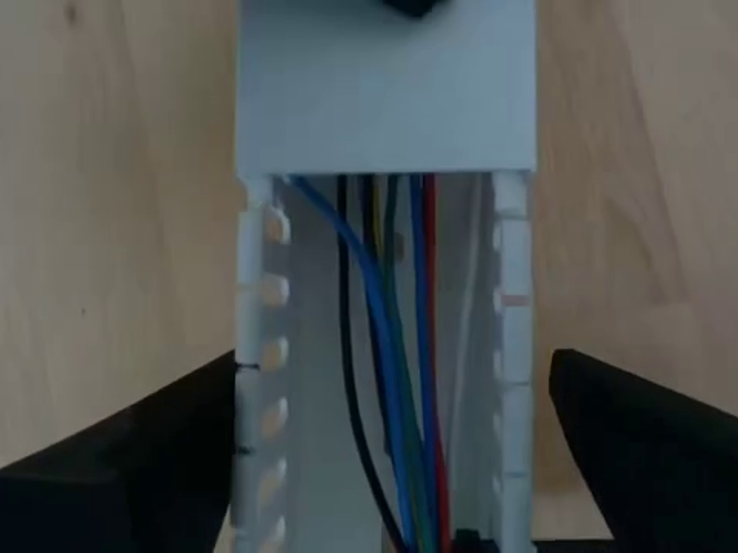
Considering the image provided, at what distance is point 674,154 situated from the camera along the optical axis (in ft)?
0.420

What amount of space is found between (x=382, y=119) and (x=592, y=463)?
0.072 metres

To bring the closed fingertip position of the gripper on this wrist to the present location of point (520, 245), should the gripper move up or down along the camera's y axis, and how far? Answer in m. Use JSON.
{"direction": "up", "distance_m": 0.025}

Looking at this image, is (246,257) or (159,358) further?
(159,358)

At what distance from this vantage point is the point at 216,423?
8.1 centimetres

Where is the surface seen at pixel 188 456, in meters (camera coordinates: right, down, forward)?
(-0.027, 0.027, 0.073)

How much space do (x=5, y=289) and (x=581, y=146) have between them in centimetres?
16.5

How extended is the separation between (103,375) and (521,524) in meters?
0.114

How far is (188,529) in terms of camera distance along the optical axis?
73mm

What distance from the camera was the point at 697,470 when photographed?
0.221 ft

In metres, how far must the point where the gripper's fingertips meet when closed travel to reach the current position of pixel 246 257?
0.045

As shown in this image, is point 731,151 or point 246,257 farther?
point 731,151

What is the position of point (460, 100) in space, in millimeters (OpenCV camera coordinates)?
(15, -30, 84)

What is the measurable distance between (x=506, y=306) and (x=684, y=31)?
10.3 centimetres

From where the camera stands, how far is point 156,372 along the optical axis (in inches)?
5.36

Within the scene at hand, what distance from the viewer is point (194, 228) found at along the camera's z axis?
0.460ft

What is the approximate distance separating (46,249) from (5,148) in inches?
1.35

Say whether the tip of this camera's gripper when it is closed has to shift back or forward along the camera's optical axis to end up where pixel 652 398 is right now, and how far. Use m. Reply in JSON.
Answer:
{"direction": "back", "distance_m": 0.030}

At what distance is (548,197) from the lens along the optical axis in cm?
12.9

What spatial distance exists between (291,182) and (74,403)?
0.097 metres

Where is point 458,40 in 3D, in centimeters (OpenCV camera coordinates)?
(1.5, -4.0, 8.5)

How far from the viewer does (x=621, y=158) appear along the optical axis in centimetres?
12.9

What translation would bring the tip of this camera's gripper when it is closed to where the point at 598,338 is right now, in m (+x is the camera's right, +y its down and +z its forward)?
(0.049, -0.004, 0.017)

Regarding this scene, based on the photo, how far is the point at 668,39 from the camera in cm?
13.0

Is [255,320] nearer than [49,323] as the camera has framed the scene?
Yes
